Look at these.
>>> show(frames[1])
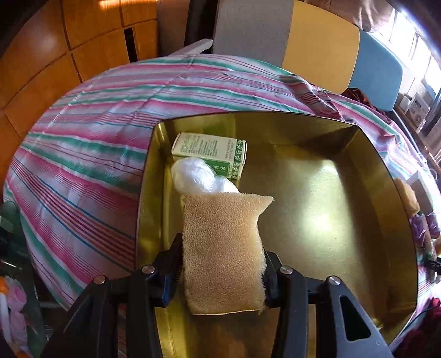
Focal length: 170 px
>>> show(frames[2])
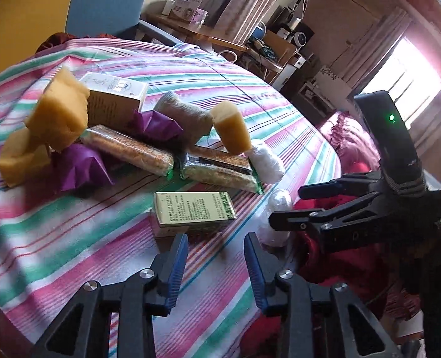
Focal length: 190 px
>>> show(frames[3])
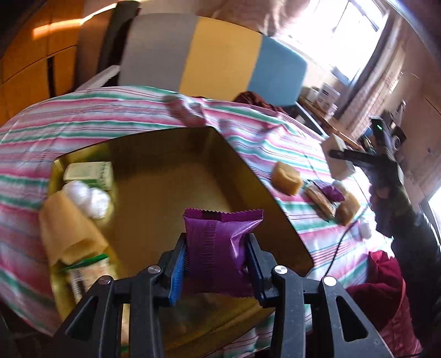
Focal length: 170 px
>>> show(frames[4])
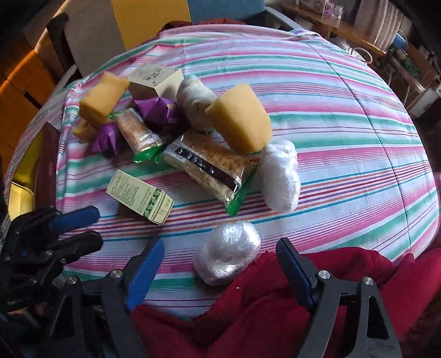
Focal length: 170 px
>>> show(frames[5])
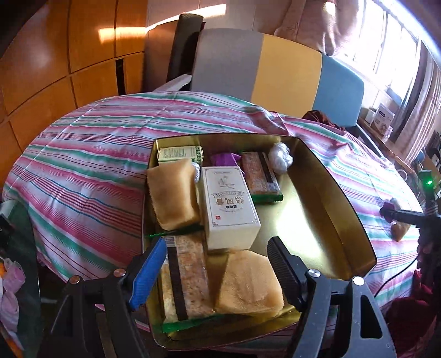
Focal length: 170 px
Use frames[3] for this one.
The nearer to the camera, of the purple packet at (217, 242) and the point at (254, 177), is the purple packet at (217, 242).
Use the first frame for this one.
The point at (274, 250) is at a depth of 14.5 centimeters.
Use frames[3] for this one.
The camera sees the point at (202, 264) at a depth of 9.3 centimeters.
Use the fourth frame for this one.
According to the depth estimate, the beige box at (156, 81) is 18.4 centimeters from the camera.
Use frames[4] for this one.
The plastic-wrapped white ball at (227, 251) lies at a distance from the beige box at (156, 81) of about 22.8 centimeters.
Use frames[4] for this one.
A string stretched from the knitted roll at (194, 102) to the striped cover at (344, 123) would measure 22.7 centimeters.
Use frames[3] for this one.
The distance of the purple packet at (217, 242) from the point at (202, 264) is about 1.6 centimeters.
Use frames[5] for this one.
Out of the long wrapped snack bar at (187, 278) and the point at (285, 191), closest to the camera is the long wrapped snack bar at (187, 278).
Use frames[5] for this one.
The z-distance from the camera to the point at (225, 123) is 40.4 centimeters.
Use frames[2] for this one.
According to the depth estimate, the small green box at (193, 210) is 15.9 centimeters from the camera.
